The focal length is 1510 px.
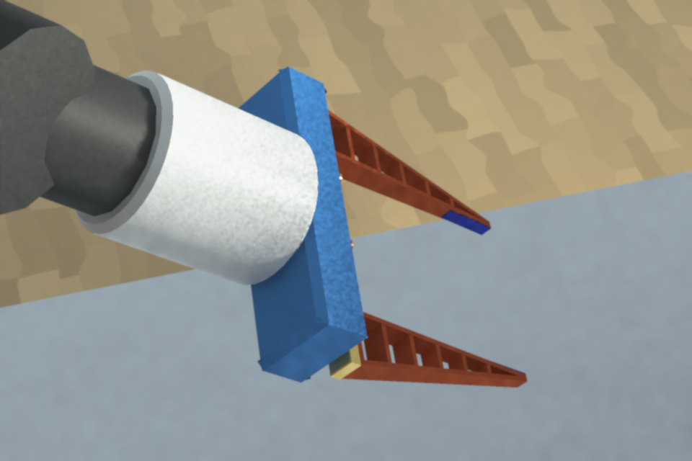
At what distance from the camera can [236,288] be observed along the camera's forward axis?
3.559 feet

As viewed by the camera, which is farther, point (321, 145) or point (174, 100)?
point (321, 145)

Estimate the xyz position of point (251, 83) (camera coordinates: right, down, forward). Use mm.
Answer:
(-166, -257, 2650)

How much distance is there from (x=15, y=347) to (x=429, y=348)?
0.479m

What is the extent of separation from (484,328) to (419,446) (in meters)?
0.117

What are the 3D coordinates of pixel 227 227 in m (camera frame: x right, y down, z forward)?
(-0.045, -0.001, 0.569)

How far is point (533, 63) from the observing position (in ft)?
8.894

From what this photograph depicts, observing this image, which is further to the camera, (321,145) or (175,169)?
(321,145)

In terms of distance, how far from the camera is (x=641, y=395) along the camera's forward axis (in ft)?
3.338

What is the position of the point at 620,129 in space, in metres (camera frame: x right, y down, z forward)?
(0.467, -0.172, 2.576)

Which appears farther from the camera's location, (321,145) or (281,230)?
(321,145)

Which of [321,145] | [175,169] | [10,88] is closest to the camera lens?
[10,88]

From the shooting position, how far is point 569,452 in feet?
3.215

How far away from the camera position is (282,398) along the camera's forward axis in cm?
100.9

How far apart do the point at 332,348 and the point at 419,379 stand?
0.194 feet

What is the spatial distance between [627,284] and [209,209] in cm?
59.3

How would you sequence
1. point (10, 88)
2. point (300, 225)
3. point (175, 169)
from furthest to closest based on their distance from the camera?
point (300, 225) → point (175, 169) → point (10, 88)

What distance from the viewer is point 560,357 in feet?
3.416

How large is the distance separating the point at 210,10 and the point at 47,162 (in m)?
2.321

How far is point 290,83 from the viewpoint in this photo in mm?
636

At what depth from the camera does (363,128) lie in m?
2.565

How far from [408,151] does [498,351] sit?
1.494 m

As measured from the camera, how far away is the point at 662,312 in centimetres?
107.5
